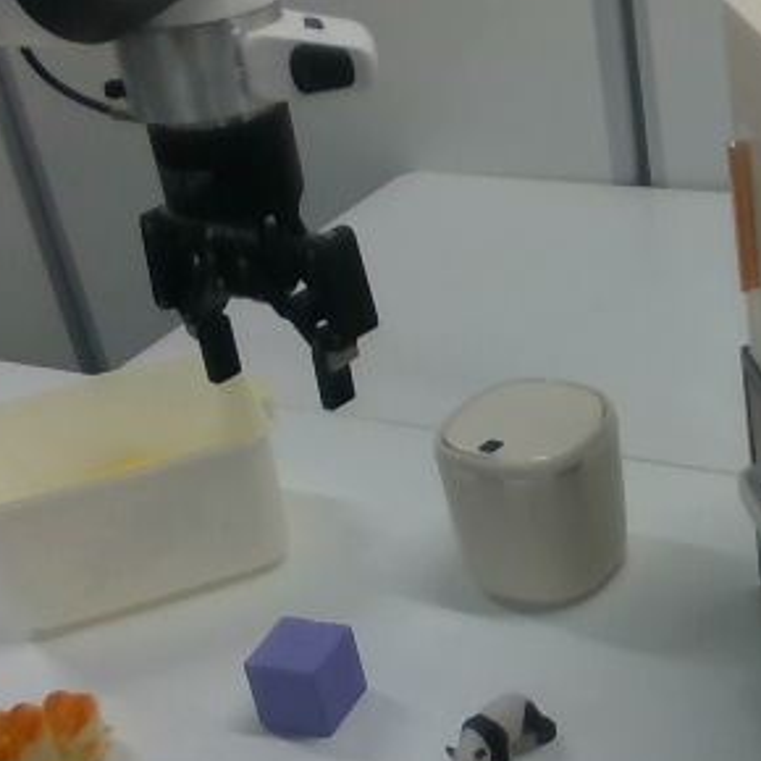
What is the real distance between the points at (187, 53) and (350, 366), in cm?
18.7
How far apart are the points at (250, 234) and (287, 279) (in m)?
0.030
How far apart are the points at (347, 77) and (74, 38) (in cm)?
14.9
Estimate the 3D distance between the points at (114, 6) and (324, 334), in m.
0.212
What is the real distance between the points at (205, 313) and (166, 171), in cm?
10.9
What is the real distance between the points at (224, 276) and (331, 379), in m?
0.084
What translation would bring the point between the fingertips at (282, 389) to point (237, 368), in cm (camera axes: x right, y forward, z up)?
-3.2, 2.7, 1.5
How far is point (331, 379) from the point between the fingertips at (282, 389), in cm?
5.4
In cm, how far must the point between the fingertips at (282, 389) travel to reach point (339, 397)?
5.5
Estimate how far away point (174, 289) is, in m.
0.926
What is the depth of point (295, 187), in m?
0.855
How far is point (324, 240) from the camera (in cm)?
84.0
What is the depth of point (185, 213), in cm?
84.3
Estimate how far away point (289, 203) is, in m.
0.852
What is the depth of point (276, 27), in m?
0.804
